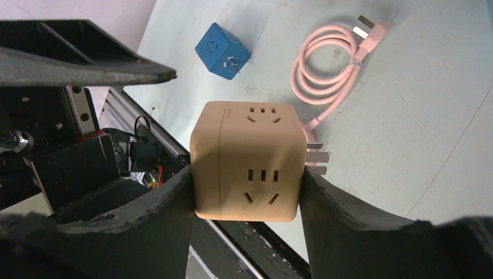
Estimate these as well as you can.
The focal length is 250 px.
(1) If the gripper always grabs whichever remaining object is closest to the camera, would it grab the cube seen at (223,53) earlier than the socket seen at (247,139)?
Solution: No.
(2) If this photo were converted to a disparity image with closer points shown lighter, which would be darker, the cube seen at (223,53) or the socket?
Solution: The cube.
